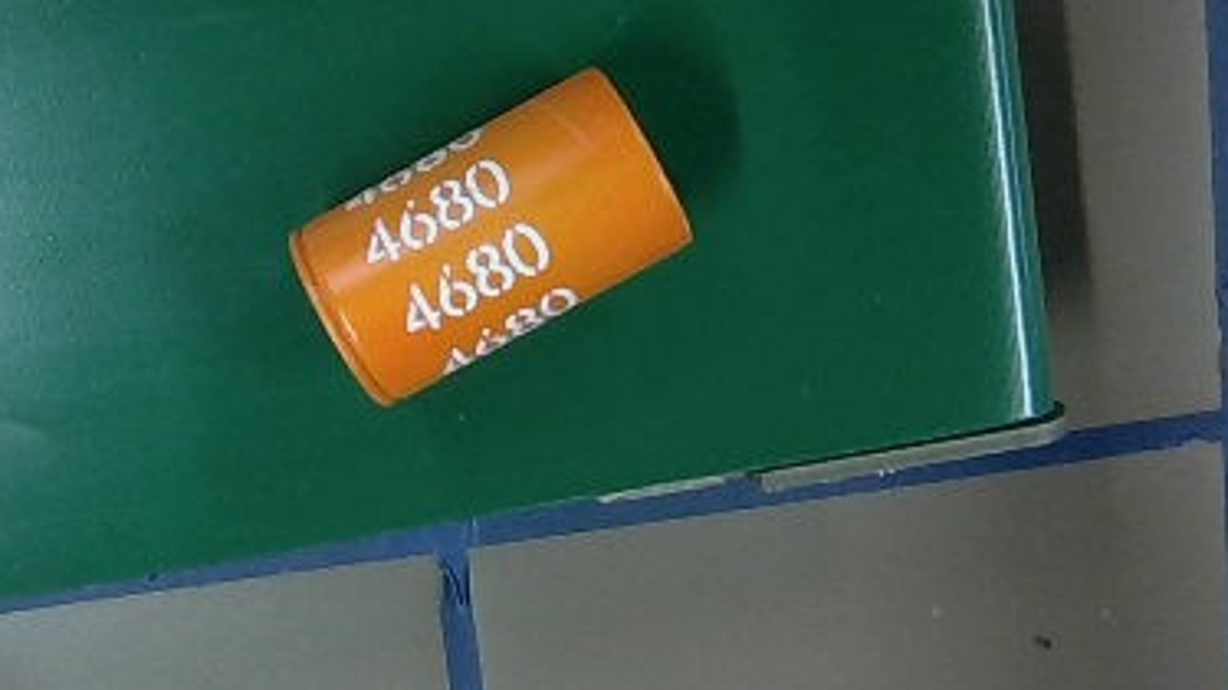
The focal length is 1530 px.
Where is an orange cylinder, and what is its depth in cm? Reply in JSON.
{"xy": [549, 205], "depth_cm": 33.8}
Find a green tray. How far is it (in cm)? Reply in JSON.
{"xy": [73, 156], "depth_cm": 36.8}
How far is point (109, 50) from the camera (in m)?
0.36
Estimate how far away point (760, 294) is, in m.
0.38
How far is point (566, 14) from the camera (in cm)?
36.4
